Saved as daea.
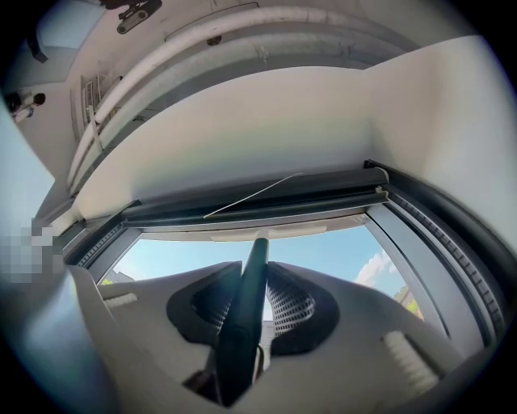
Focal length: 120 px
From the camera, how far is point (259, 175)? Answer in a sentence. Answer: The camera sees point (259, 175) at a depth of 12.8 inches.
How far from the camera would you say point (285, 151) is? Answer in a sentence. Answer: The camera is separated from point (285, 151) by 11.3 inches.
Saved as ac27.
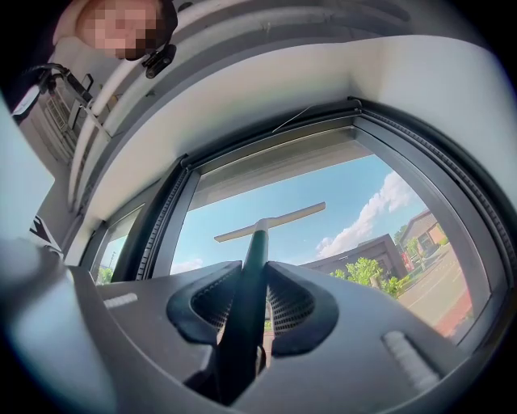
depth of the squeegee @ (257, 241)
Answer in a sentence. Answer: Along the camera's viewing axis, the squeegee @ (257, 241) is 5.1 inches out.
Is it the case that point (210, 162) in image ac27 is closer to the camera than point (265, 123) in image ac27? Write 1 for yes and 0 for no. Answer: 0
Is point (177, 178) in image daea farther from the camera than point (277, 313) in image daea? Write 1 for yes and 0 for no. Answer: 1
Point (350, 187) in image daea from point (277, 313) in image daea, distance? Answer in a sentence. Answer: The real-world distance between point (350, 187) in image daea and point (277, 313) in image daea is approximately 9.6 inches.
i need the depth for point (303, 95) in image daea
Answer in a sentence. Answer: Point (303, 95) in image daea is at a depth of 8.4 inches.
